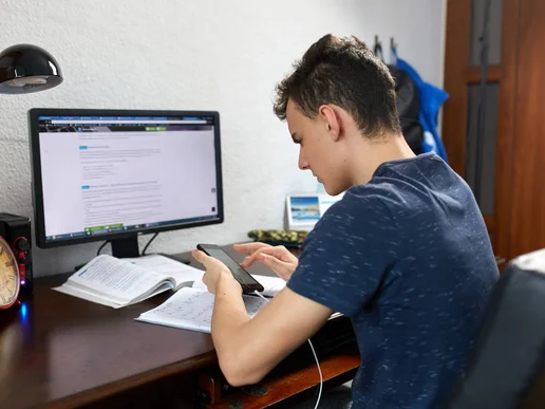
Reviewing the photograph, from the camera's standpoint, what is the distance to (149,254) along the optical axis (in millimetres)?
1686

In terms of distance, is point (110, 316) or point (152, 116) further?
point (152, 116)

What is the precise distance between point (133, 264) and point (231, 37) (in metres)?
0.89

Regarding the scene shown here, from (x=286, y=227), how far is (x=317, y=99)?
44.3 inches

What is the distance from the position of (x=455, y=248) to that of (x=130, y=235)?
93cm

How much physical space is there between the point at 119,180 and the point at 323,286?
2.70 feet

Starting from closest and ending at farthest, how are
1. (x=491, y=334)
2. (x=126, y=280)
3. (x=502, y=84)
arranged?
1. (x=491, y=334)
2. (x=126, y=280)
3. (x=502, y=84)

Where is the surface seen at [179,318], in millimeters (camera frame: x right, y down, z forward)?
(-185, 226, 1139)

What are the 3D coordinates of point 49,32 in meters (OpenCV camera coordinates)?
(-0.58, -0.45, 1.50)

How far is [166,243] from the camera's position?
1.79 m

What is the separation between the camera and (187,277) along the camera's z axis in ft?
4.66

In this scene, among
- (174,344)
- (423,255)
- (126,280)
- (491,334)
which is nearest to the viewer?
(491,334)

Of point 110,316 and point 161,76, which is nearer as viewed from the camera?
point 110,316

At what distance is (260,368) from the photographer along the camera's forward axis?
900 mm

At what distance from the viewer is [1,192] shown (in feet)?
4.76

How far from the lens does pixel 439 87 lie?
2.82 metres

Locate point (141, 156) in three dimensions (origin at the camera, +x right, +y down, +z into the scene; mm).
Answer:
(-346, -125, 1516)

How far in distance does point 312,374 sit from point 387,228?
50cm

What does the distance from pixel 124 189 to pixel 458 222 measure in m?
0.90

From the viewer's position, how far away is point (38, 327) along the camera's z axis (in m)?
1.11

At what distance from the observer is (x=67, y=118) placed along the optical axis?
4.49 ft

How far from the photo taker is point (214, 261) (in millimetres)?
1257

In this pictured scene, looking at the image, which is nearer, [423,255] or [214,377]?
[423,255]
